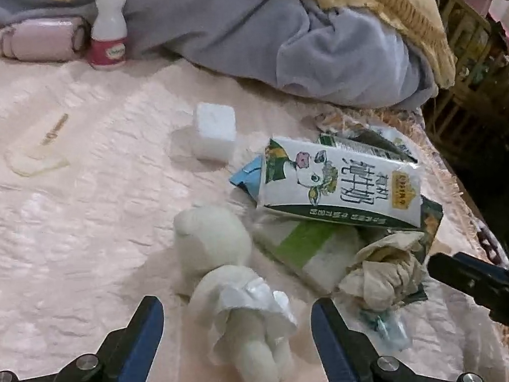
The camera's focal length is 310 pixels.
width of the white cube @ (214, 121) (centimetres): 3.7
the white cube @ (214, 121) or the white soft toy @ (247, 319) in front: white soft toy
